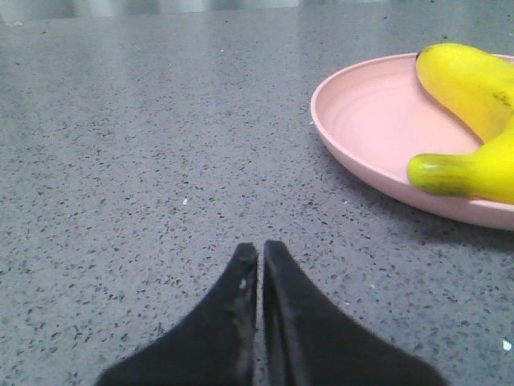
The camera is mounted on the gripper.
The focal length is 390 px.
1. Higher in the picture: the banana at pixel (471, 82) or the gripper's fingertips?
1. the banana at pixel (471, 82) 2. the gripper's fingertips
1
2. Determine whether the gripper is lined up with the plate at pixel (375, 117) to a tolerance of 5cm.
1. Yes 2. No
2
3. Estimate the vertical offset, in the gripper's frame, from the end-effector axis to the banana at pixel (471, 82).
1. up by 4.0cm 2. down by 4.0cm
1
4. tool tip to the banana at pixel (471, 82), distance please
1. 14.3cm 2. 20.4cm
2
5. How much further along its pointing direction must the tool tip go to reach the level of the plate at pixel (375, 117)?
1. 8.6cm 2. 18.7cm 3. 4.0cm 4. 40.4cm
2
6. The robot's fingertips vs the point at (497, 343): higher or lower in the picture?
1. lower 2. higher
2
